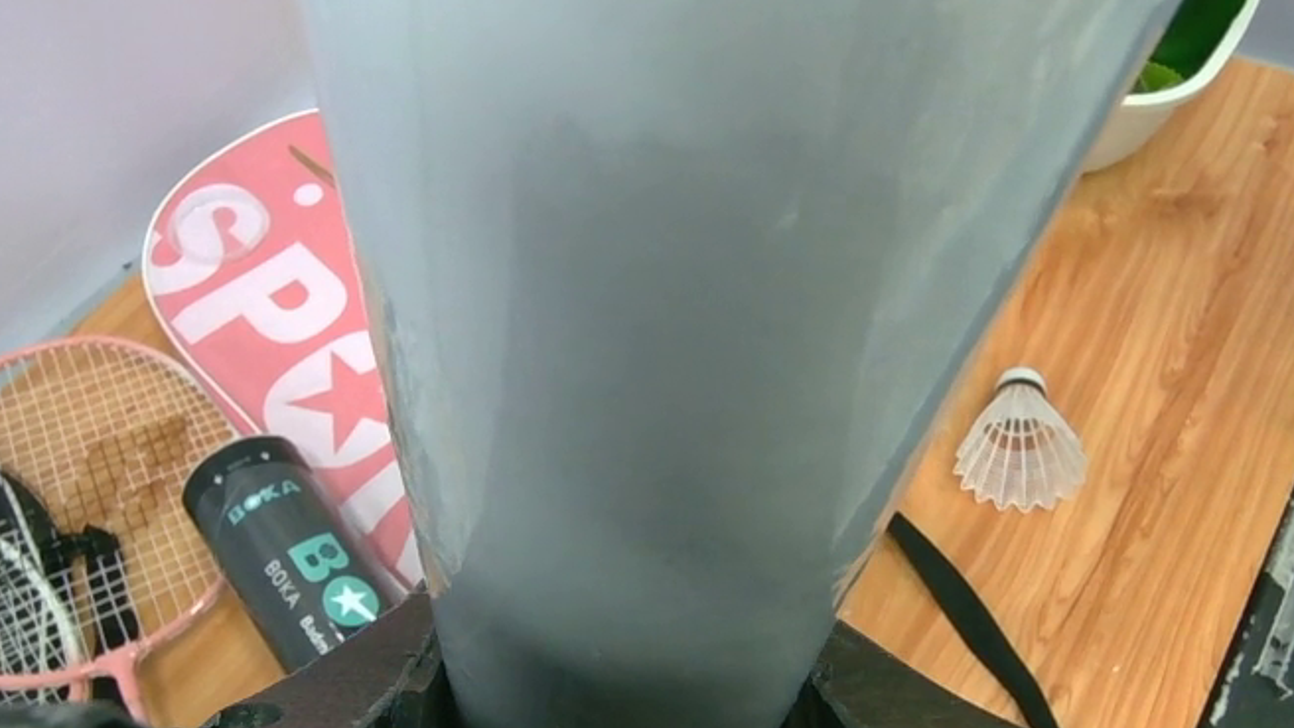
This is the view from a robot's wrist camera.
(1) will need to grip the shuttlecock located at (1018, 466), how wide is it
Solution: 5.9 centimeters
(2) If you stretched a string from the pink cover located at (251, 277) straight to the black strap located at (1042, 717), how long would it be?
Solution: 59.1 centimeters
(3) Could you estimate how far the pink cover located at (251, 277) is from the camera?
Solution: 57.2 centimeters
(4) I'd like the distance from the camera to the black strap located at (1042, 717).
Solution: 7.7 centimeters
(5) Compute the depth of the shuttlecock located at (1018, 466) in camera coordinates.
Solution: 45.5 centimeters
